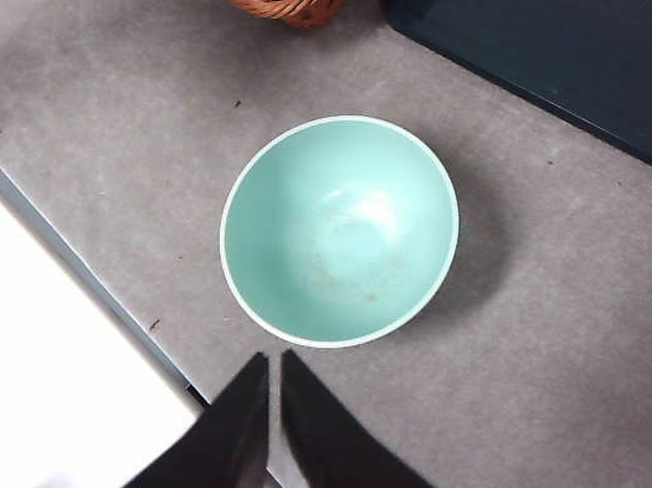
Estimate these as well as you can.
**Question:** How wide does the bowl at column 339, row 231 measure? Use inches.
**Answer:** 4.7in

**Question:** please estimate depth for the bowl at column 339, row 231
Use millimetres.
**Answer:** 332mm

